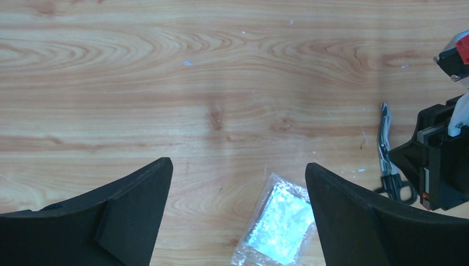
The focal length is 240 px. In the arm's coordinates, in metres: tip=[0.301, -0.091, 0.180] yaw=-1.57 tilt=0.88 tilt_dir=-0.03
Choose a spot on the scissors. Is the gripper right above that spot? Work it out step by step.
Scissors: pixel (393, 184)
Spot straight below the gripper: (234, 150)
Gap right in the image ≈ 0.217 m
Gap up in the image ≈ -0.044 m
Image right, in the arm's axes = (cos(yaw), sin(yaw)) = (cos(-1.57), sin(-1.57)) = (0.001, -1.000)
Image up, in the arm's axes = (-sin(yaw), cos(yaw)) = (1.000, 0.001)
Move = gap right × image right + gap up × image up = 0.217 × (0.001, -1.000) + (-0.044) × (1.000, 0.001) = (-0.044, -0.217) m
New position = tip + move = (0.301, -0.091) + (-0.044, -0.217) = (0.257, -0.308) m
Distance to move = √((-0.044)² + (-0.217)²) = 0.221 m
Lined up (within 0.02 m)? 0.221 ≥ 0.02, so no
